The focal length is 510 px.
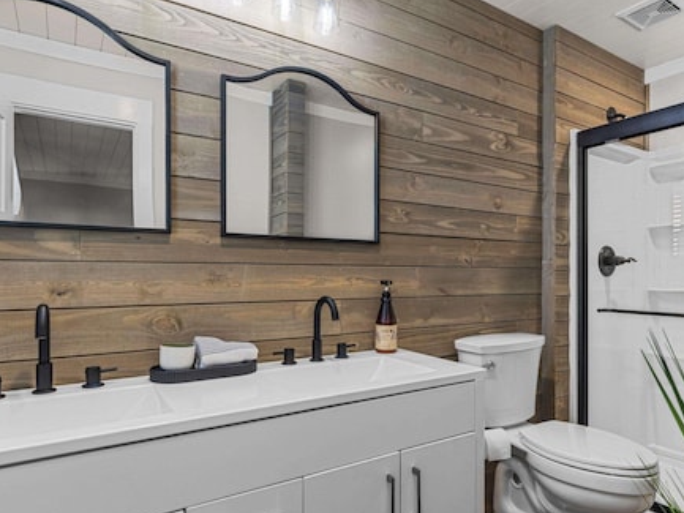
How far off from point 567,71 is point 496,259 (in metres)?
1.03

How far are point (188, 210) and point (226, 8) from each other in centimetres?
66

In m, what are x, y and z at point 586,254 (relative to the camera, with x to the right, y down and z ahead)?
(1.21, -0.01, 2.45)

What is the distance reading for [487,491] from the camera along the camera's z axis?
7.06ft

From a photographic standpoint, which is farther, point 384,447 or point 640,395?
point 640,395

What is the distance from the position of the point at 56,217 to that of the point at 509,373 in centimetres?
167

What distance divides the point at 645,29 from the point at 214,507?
110 inches

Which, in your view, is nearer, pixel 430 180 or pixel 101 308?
pixel 101 308

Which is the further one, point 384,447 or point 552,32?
point 552,32

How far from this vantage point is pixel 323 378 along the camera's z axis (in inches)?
63.7

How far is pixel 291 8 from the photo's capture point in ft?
5.80

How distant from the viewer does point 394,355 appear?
1803 millimetres

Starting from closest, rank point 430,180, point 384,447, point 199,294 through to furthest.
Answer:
1. point 384,447
2. point 199,294
3. point 430,180

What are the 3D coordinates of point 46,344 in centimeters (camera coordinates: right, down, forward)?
(-73, 22, 129)

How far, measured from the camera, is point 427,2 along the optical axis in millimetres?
2143

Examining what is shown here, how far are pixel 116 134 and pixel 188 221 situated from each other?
306mm

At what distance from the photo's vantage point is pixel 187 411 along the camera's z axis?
3.73ft

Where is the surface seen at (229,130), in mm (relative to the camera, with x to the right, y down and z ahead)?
(-350, -396, 1639)

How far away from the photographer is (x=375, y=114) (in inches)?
76.9

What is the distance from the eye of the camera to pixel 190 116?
158 cm

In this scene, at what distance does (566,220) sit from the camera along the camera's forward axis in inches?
97.7

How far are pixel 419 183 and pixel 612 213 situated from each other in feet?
3.31

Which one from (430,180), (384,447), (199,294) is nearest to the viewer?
(384,447)
